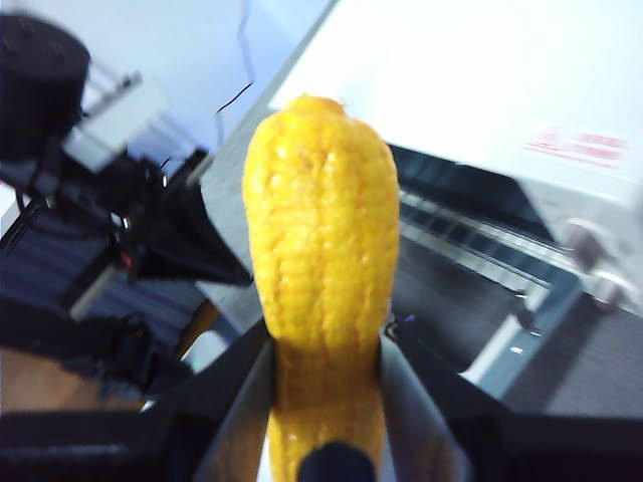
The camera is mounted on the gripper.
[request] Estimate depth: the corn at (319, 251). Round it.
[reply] Close to 0.10 metres.
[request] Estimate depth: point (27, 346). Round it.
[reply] Close to 0.49 metres.
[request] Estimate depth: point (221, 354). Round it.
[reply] Close to 0.10 metres.
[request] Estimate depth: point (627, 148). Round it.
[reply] Close to 0.22 metres.
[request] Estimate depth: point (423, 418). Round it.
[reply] Close to 0.09 metres.
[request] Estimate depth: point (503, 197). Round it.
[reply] Close to 0.49 metres.
